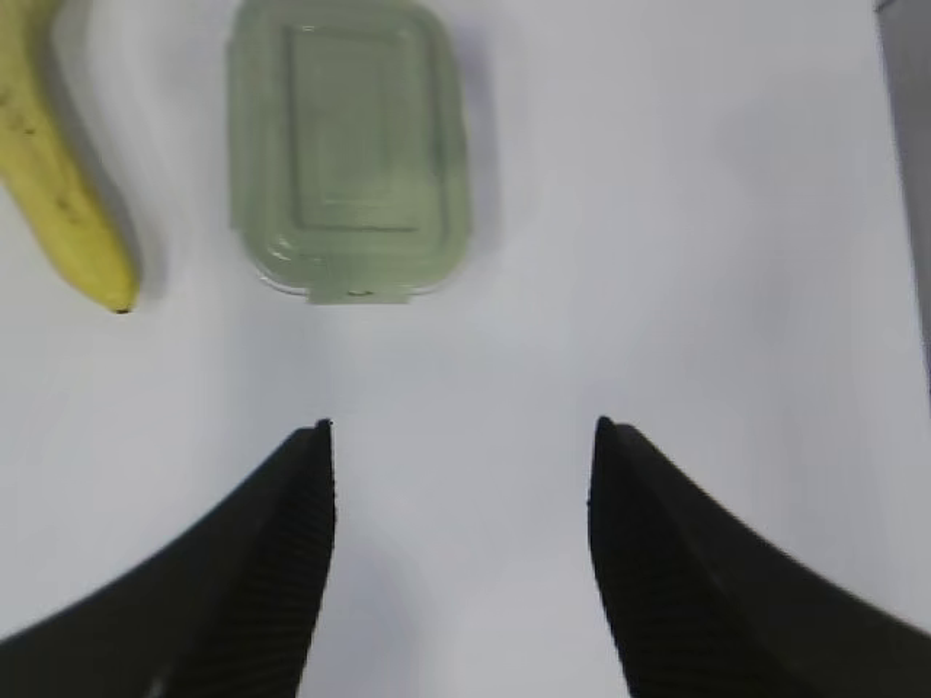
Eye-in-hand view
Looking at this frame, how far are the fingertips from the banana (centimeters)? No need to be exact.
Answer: About 26 centimetres.
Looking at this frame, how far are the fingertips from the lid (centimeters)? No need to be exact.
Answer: About 22 centimetres.
